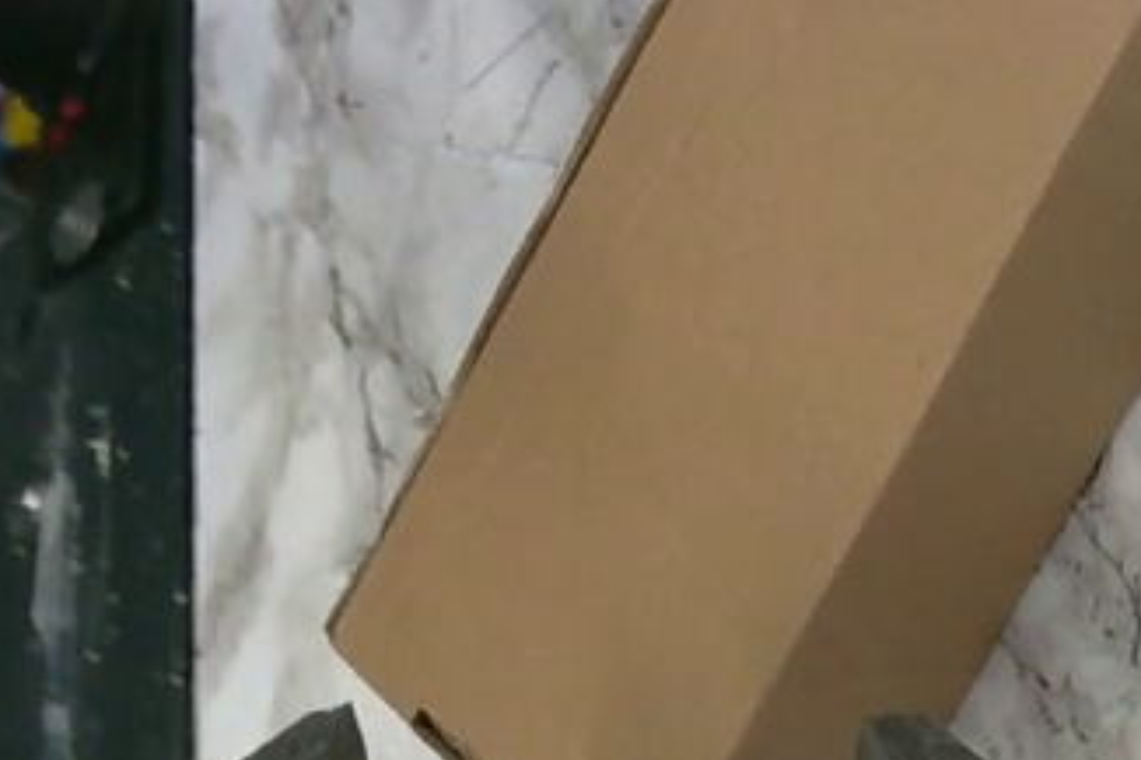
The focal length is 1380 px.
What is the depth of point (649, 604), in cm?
20.9
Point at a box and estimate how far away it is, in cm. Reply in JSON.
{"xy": [964, 78], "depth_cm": 19.6}
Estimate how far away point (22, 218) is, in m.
0.523
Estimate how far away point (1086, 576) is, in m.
0.222
